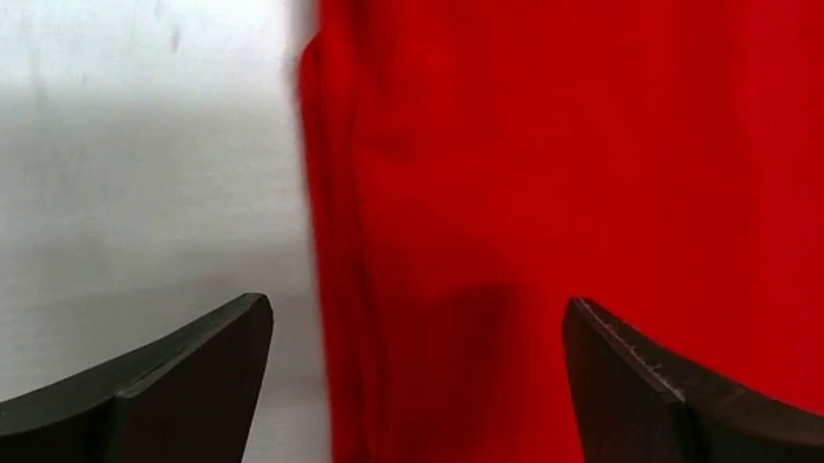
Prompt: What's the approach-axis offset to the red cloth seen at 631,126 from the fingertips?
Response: Roughly 0.071 m.

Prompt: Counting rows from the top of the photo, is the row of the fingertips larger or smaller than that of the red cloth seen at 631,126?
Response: Larger.

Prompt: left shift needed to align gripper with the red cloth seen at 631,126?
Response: Nope.

